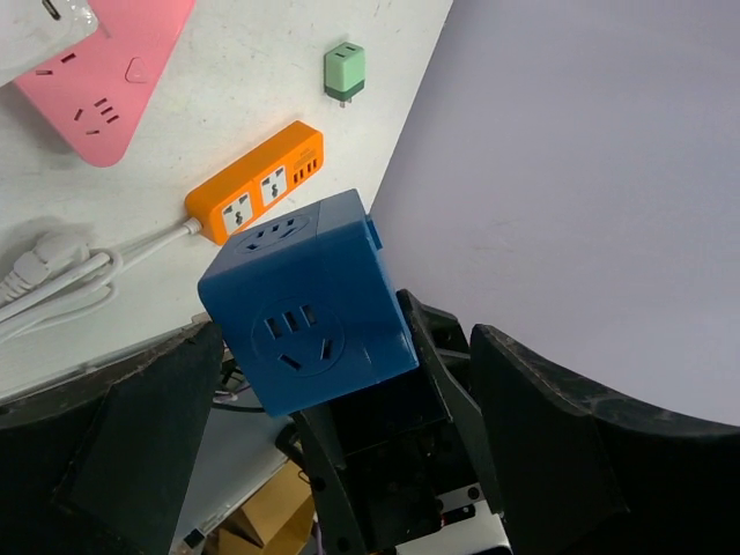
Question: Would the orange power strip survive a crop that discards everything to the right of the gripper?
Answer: yes

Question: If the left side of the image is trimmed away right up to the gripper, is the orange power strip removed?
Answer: yes

